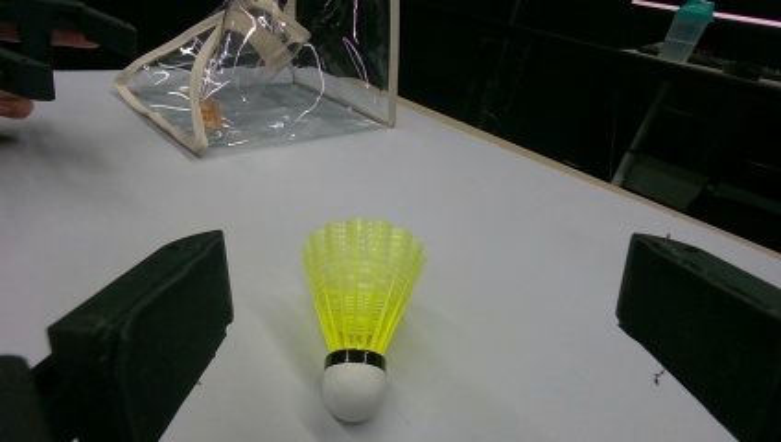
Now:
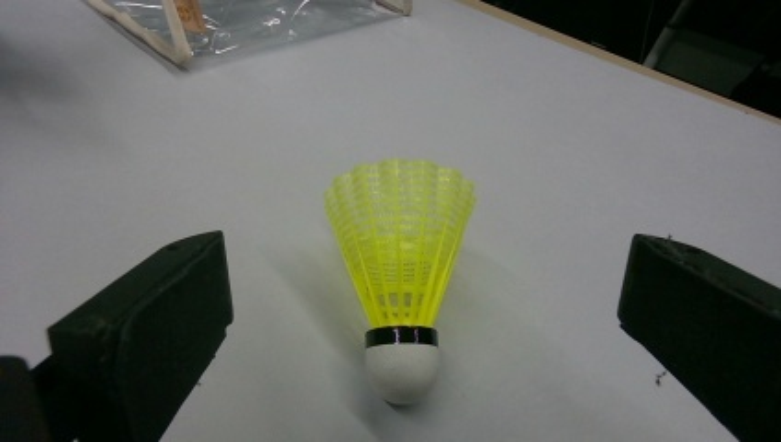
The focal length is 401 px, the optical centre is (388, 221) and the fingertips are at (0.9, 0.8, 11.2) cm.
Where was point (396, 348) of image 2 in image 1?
[348, 366]
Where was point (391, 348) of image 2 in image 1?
[344, 367]
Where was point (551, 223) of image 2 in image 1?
[496, 288]
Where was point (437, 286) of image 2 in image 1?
[387, 321]
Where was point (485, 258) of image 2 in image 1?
[436, 314]
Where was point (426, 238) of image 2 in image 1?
[379, 280]
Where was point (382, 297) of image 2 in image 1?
[340, 326]
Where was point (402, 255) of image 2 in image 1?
[359, 292]
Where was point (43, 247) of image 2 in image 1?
[58, 281]
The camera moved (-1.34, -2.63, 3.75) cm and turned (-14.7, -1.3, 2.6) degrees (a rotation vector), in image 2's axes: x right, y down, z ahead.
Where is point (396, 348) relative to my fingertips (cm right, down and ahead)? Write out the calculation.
Match in image 1: (348, 366)
Lens distortion: small
Without the rotation = (348, 366) rotated by (14.7, 1.3, -2.6) degrees = (363, 259)
Parallax in y = 259 − 348 = -89 px
Pixels from centre = 259 − 221 = 38 px
Depth = (focal length × move down − pixels from centre × move ahead) ÷ parallax = (401 × (-2.63) − 38 × 3.75) ÷ (-89) = (-1054.63 − 142.5) ÷ (-89) = -1197.13 ÷ (-89) = 13.5 cm
Right of the camera = (x − centre x) × depth ÷ focal length = (396 − 388) × 13.5 ÷ 401 = 0.3 cm
Down from the camera = (y − centre y) × depth ÷ focal length = (348 − 221) × 13.5 ÷ 401 = 4.3 cm
From the fingertips = (right, down, depth) − fingertips = (0.3, 4.3, 13.5) − (0.9, 0.8, 11.2) = (-0.6, 3.5, 2.3) cm
Between the fingers? no
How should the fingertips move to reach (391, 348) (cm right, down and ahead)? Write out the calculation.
Match in image 1: (344, 367)
Lens distortion: small
Without the rotation = (344, 367) rotated by (14.7, 1.3, -2.6) degrees = (359, 260)
Parallax in y = 260 − 348 = -88 px
Pixels from centre = 260 − 221 = 39 px
Depth = (focal length × move down − pixels from centre × move ahead) ÷ parallax = (401 × (-2.63) − 39 × 3.75) ÷ (-88) = (-1054.63 − 146.25) ÷ (-88) = -1200.88 ÷ (-88) = 13.6 cm
Right of the camera = (x − centre x) × depth ÷ focal length = (391 − 388) × 13.6 ÷ 401 = 0.1 cm
Down from the camera = (y − centre y) × depth ÷ focal length = (348 − 221) × 13.6 ÷ 401 = 4.3 cm
From the fingertips = (right, down, depth) − fingertips = (0.1, 4.3, 13.6) − (0.9, 0.8, 11.2) = (-0.8, 3.5, 2.4) cm
Between the fingers? no
